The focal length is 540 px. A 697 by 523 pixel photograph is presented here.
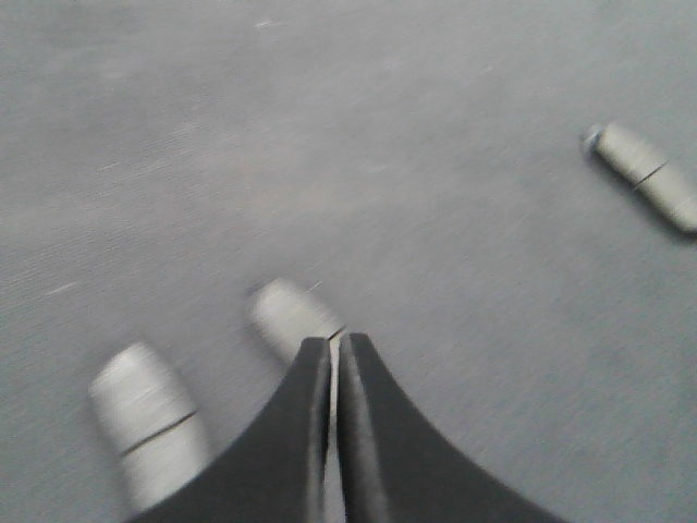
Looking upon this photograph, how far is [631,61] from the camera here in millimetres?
473

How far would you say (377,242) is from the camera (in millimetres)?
354

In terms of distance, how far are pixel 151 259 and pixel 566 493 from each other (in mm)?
273

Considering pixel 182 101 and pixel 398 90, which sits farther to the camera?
pixel 398 90

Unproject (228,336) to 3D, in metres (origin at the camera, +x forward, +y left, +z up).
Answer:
(0.312, 0.064, -0.057)

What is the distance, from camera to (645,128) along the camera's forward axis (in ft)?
1.435

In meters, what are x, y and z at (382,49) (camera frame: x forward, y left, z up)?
(0.438, -0.036, 0.154)

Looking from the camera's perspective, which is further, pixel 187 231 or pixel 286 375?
pixel 187 231

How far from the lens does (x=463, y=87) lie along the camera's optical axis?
43.0 cm

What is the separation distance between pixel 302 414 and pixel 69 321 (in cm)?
26.3

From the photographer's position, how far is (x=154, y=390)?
0.920 ft

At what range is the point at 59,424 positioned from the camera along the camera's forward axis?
0.915 feet

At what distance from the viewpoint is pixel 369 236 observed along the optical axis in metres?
0.356

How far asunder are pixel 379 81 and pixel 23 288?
28.4cm

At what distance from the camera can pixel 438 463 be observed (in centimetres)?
7.2

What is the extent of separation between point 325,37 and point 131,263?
238mm

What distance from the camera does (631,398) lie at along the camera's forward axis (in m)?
0.330

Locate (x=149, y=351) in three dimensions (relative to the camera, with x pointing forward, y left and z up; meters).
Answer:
(0.302, 0.106, -0.063)

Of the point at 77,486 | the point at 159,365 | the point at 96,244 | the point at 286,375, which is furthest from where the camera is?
the point at 96,244

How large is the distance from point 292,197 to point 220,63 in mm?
128

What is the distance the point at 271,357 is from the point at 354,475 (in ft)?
0.783

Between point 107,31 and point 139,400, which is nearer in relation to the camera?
point 139,400

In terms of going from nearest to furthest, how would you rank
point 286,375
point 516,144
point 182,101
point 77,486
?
point 286,375 → point 77,486 → point 182,101 → point 516,144
